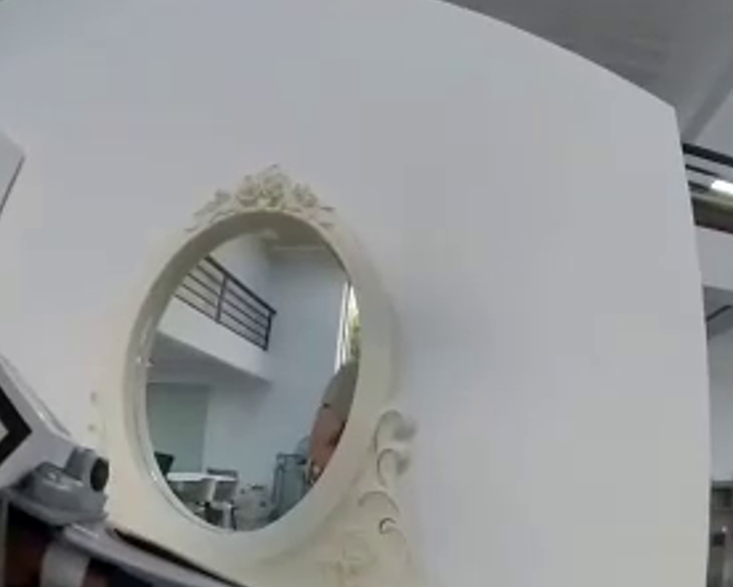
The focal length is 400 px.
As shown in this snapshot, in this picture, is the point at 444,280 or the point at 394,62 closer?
the point at 444,280

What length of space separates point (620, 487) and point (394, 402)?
406mm

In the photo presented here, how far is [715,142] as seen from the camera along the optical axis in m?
3.37

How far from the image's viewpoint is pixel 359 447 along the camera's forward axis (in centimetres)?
58.1

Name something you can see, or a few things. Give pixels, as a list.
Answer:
- mirror (248, 375)

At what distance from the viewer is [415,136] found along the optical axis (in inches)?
32.75

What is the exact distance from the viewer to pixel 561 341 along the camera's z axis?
63.0 cm

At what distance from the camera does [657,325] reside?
0.62 meters

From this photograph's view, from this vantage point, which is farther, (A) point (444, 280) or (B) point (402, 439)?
(A) point (444, 280)

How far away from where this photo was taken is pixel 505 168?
78.3cm

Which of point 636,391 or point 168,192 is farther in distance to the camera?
point 168,192

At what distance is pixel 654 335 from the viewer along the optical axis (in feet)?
2.01

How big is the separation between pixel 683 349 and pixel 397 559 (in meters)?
0.64

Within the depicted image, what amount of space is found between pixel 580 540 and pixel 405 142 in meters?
0.81

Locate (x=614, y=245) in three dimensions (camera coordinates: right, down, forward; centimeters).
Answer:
(46.0, -11.8, 69.6)

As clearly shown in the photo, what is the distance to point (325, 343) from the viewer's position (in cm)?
70.6

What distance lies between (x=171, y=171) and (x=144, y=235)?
14.6cm

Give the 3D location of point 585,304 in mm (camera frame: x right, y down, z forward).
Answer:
(380, 1, 653)
